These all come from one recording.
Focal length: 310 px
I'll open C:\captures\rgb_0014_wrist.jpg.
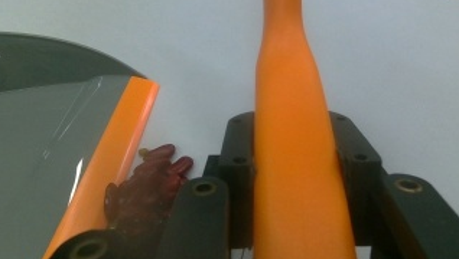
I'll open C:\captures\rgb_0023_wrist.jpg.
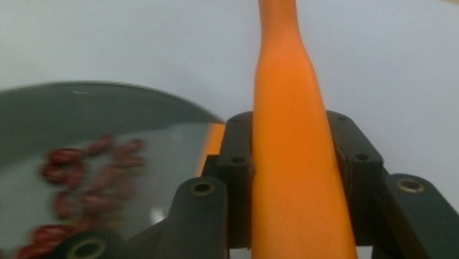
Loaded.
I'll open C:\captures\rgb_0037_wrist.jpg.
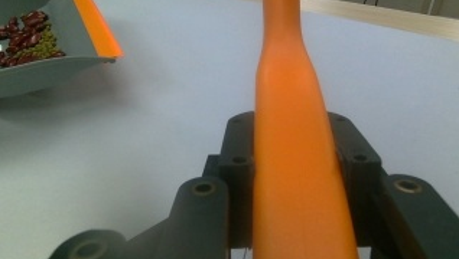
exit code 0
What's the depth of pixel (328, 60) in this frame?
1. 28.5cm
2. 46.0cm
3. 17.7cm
1
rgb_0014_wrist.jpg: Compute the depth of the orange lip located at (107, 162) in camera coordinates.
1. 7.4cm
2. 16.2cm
2
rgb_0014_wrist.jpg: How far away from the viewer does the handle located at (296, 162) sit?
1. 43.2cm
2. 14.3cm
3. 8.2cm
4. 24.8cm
3
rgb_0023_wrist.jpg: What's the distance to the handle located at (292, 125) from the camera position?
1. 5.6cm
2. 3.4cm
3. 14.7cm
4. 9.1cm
4
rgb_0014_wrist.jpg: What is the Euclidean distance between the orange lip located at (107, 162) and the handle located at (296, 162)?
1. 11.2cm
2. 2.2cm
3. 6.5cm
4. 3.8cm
1
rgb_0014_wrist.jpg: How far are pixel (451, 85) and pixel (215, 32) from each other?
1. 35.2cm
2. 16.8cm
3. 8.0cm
2
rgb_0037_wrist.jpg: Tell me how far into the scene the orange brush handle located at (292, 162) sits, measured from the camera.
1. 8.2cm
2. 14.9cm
1
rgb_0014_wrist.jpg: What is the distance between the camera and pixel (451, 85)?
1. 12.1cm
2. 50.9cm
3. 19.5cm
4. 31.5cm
3
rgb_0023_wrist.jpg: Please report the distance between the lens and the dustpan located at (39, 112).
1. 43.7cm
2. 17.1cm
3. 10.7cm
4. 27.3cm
2
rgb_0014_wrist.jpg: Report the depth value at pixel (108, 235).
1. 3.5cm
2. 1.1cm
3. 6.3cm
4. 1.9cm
3
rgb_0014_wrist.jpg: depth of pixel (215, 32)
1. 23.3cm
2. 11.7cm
1
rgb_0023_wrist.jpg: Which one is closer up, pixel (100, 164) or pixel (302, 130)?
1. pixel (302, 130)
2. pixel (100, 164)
1
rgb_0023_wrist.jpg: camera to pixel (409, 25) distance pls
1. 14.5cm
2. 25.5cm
2
